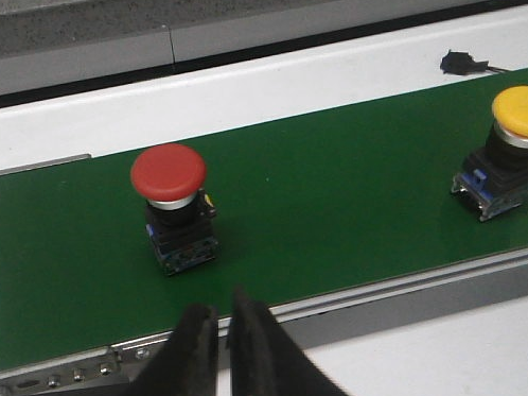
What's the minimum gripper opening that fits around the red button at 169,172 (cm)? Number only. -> 3.7
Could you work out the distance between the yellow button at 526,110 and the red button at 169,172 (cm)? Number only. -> 18.9
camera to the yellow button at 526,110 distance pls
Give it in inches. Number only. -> 10.8
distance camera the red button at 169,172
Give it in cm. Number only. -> 25.7
